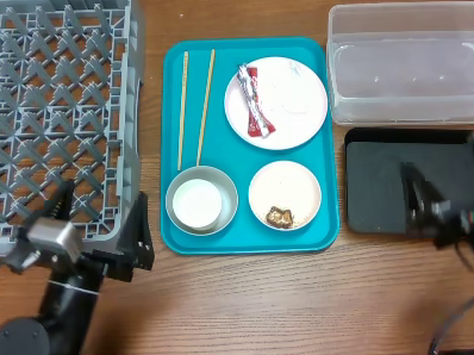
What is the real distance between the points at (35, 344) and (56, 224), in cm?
18.9
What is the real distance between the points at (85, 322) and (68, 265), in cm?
6.5
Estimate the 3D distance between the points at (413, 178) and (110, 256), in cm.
34.8
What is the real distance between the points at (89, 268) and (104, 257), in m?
0.05
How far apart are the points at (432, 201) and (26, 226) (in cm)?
43.6
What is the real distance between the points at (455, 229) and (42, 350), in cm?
41.3
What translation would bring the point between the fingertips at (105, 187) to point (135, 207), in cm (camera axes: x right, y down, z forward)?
4.1, 2.1, -3.5
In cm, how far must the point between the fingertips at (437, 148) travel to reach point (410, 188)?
6.1
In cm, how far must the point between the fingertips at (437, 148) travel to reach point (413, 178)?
6.3
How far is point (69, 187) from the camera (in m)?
0.65
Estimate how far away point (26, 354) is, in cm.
49.4
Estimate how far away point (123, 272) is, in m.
0.61
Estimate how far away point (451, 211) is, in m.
0.54
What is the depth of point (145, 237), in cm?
62.1
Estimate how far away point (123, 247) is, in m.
0.57
